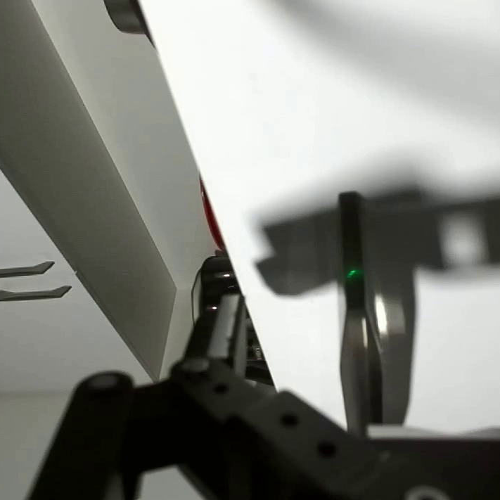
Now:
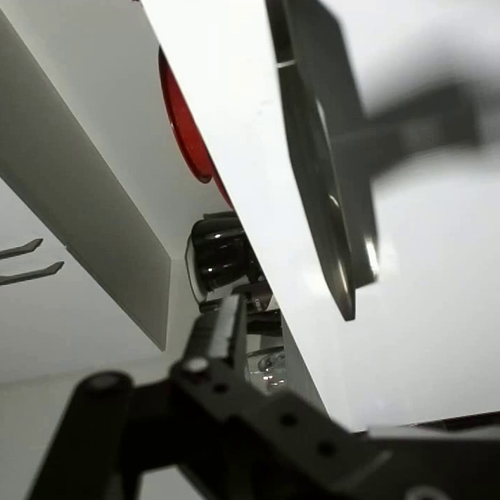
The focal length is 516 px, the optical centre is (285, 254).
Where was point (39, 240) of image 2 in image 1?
[50, 263]
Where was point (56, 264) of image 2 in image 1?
[63, 288]
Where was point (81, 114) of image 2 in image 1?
[110, 143]
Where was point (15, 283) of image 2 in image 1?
[20, 300]
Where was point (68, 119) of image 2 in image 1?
[96, 146]
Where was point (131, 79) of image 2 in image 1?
[163, 116]
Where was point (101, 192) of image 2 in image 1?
[118, 219]
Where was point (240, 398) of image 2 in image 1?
on the gripper
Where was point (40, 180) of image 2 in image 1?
[60, 205]
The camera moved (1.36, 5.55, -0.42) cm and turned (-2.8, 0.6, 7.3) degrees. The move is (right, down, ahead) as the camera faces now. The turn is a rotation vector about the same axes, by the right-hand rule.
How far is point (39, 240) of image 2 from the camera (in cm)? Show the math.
Match in image 1: (50, 263)
Lens distortion: small
Corrected for the turn = (50, 263) rotated by (2.8, -0.6, -7.3) degrees = (45, 268)
Shift in y = 268 - 240 = 28 px
Pixels from centre = 268 - 254 = 14 px
Depth = (focal length · move down - pixels from centre · move ahead) / shift = (516 · 5.55 - 14 · (-0.42)) / 28 = (2863.8 - (-5.88)) / 28 = 2869.68 / 28 = 102.5 cm
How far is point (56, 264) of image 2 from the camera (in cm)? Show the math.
Match in image 1: (63, 288)
Lens distortion: small
Corrected for the turn = (63, 288) rotated by (2.8, -0.6, -7.3) degrees = (62, 291)
Shift in y = 291 - 264 = 27 px
Pixels from centre = 291 - 254 = 37 px
Depth = (focal length · move down - pixels from centre · move ahead) / shift = (516 · 5.55 - 37 · (-0.42)) / 27 = (2863.8 - (-15.54)) / 27 = 2879.34 / 27 = 106.6 cm
